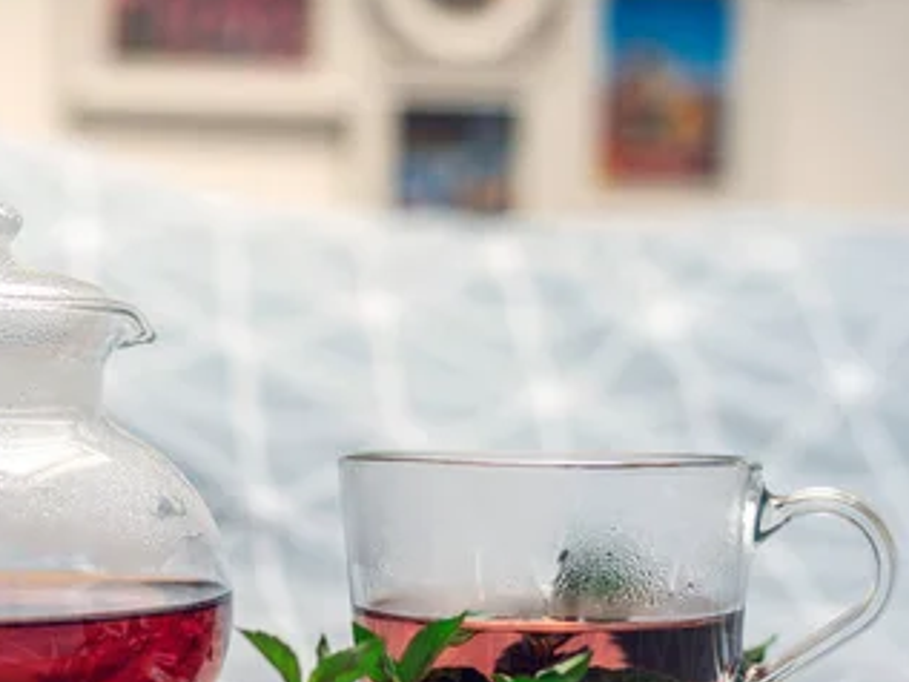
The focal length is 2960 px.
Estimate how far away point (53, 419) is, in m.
0.708
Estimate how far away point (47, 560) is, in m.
0.686
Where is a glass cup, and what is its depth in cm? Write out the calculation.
Location: (592, 597)
Opposite edges: (345, 534), (833, 649)
Size in pixels = √((833 − 345)² + (649 − 534)²) = 501 px
Actual size ≈ 11.4 cm
Depth = focal length × actual size / size in pixels = 2960 × 11.4 / 501 = 67.4 cm
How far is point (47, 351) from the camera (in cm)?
70.3
